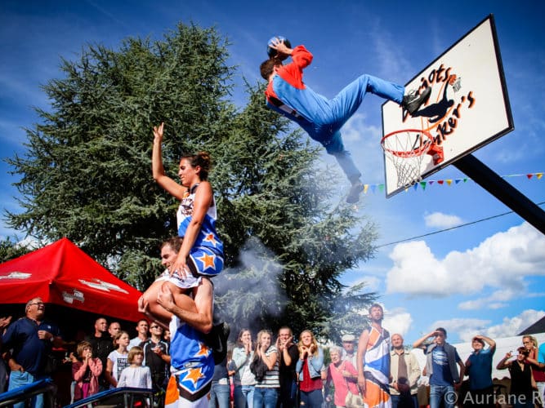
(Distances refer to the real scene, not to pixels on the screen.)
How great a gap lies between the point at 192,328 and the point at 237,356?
210 inches

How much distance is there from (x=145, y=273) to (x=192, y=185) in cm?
1031

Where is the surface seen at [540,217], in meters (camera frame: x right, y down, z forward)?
(2.89, 0.15, 4.58)

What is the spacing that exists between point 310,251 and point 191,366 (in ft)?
37.2

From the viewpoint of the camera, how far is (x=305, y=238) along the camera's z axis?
13.8 meters

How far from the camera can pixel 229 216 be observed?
13565mm

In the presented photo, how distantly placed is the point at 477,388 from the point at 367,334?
9.56 feet

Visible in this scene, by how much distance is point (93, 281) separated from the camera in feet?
28.2

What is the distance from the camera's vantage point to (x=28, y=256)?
8.54 m

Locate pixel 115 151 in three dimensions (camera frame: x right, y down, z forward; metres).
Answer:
(-5.04, -1.70, 14.13)

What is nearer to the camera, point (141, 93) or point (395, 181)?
point (395, 181)

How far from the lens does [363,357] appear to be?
5.79m

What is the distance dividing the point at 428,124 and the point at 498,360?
7130 mm

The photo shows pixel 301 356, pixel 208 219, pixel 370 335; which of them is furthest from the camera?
pixel 301 356

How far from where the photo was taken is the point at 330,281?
1494cm

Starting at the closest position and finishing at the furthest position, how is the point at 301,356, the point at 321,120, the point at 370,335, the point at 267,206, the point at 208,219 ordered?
the point at 208,219
the point at 321,120
the point at 370,335
the point at 301,356
the point at 267,206

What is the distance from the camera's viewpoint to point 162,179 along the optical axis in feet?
12.8

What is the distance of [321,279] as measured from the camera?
48.4ft

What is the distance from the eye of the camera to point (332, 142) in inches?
186

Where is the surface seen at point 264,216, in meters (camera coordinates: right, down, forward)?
(-0.25, 0.40, 13.58)

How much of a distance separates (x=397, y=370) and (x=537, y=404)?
2861 millimetres

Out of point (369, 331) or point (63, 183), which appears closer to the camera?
point (369, 331)

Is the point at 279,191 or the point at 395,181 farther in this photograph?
the point at 279,191
